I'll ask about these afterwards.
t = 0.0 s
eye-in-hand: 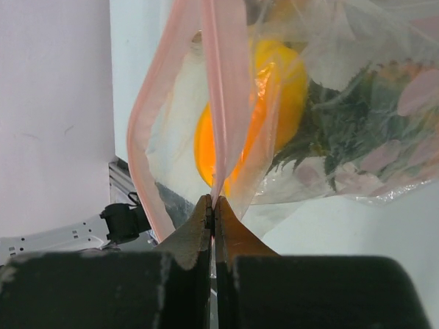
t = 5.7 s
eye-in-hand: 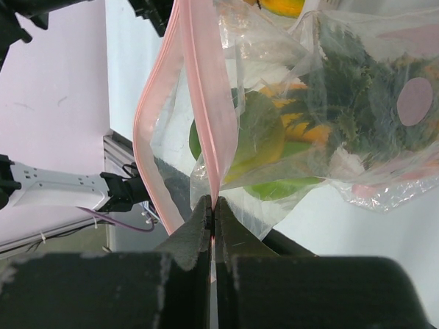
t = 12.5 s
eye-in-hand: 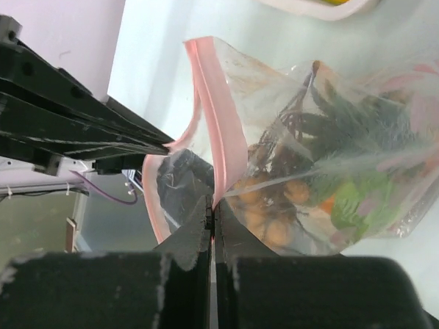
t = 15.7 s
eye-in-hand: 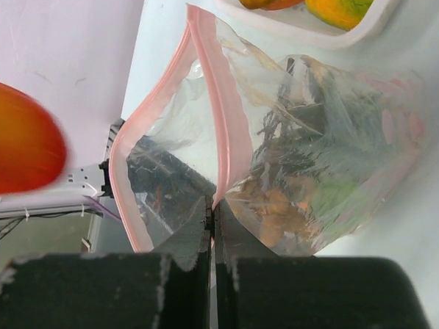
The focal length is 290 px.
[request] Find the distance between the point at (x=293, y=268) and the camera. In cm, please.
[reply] Roughly 3.3 cm
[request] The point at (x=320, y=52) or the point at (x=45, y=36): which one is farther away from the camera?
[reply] The point at (x=45, y=36)
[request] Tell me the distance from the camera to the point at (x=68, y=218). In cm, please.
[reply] Roughly 108.4 cm
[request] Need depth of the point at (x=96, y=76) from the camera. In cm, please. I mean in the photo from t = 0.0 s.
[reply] Roughly 82.1 cm
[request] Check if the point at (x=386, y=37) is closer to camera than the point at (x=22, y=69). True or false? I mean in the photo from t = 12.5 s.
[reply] False
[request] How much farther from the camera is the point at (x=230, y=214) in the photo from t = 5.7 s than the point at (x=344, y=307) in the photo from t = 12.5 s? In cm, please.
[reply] 8.3 cm
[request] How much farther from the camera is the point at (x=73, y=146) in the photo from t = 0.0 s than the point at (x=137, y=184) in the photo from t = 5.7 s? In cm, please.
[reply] 14.3 cm
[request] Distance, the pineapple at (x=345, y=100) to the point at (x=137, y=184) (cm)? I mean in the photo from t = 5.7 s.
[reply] Roughly 57.5 cm
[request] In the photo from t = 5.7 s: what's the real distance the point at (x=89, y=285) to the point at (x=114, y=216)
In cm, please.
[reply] Roughly 103.2 cm
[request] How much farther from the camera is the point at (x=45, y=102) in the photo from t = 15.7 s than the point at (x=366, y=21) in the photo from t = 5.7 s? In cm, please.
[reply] 49.3 cm
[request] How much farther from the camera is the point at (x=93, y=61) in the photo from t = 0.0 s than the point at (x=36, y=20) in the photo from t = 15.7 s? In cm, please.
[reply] 10.7 cm
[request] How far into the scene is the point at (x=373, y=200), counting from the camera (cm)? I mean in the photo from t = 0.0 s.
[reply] Roughly 33.0 cm
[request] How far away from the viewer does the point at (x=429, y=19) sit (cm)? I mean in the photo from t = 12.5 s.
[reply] Roughly 33.3 cm
